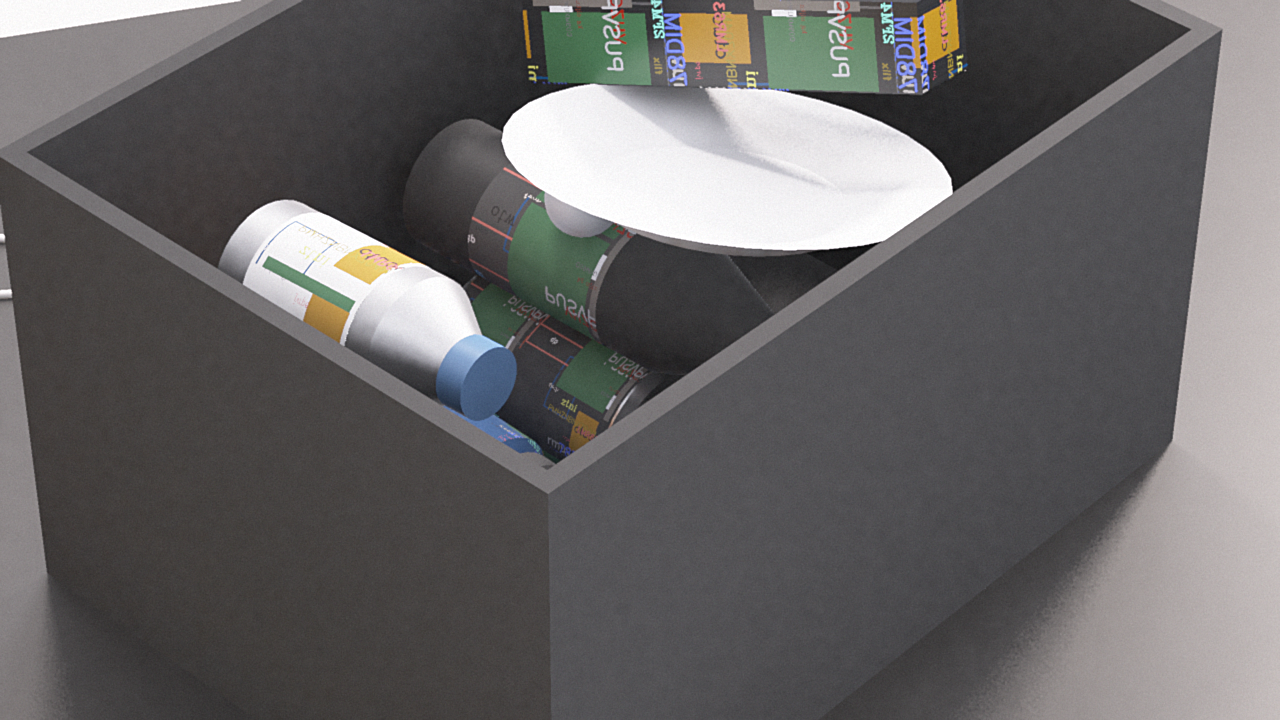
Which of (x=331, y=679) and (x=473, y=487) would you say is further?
(x=331, y=679)

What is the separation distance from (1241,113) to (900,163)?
1.232 feet

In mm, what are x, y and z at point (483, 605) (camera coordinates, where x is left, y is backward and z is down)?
(57, -1363, 90)

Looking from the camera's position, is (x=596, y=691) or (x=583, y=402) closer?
(x=596, y=691)

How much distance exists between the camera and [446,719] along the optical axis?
141.9 cm

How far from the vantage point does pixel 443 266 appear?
1.699 m

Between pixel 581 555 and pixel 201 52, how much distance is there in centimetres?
30.8

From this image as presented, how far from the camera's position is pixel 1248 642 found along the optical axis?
1564mm

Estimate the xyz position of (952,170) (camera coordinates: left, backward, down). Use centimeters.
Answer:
(-14.0, -167.1, -8.5)

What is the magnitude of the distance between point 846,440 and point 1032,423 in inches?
5.55

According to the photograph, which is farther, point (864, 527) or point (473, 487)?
point (864, 527)

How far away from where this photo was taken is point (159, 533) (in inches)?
59.39

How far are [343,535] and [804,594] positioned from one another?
18.9 centimetres

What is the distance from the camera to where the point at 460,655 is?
1.390 meters

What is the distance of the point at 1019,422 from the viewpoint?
1546mm

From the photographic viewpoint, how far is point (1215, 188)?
1817mm

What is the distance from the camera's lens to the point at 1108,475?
1633 mm
